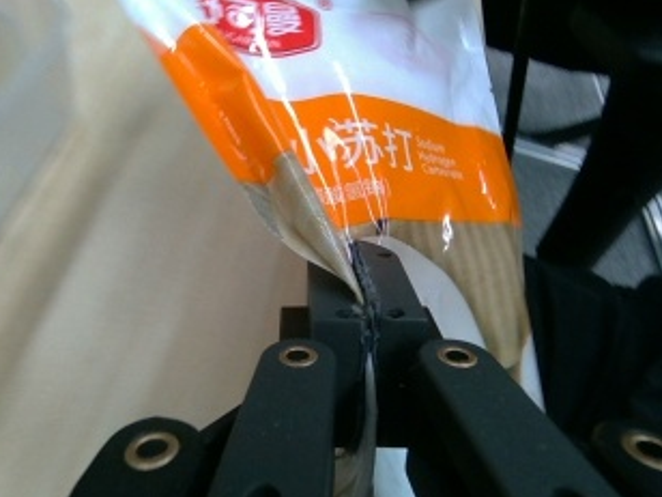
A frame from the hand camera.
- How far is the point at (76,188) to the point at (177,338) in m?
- 0.082 m
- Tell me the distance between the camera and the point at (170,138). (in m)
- 0.220 m
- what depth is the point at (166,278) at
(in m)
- 0.177 m
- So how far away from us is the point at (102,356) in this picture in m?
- 0.154 m
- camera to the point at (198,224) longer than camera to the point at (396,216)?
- yes
